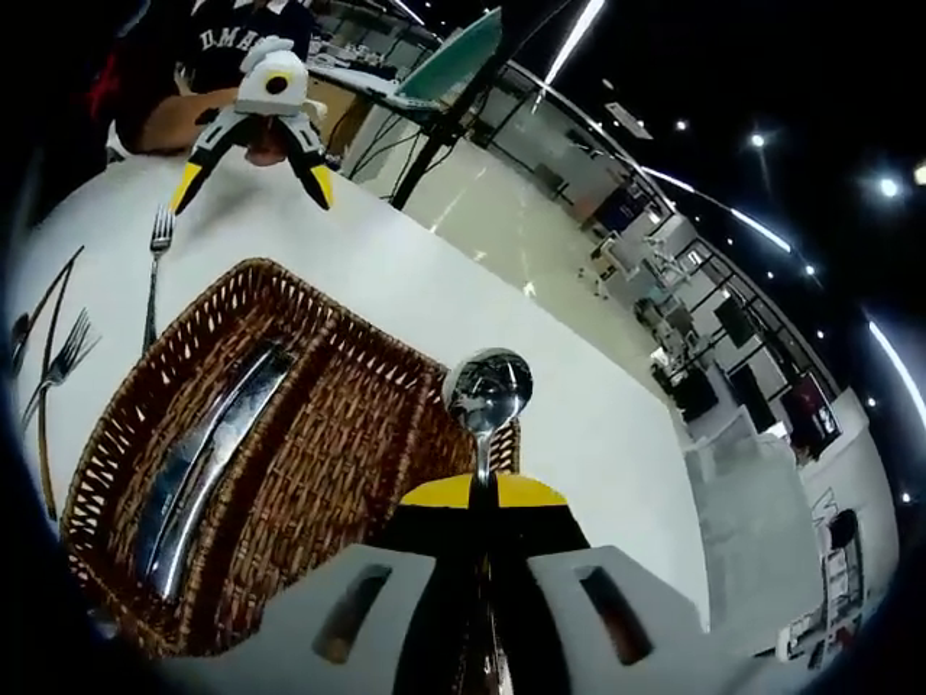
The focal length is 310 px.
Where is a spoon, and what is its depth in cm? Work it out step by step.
Position in the image: (486, 391)
Edge pixels: (441, 393), (505, 424)
Apparent size = sqrt((505 - 441)^2 + (424 - 393)^2) = 71 px
Actual size: about 3.2 cm
Distance = focal length * actual size / apparent size = 310 * 3.2 / 71 = 14.0 cm
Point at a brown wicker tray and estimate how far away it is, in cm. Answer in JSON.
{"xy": [355, 430], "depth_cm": 19.6}
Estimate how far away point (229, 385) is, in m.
0.152
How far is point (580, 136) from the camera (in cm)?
464.2
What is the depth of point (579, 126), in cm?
453.6
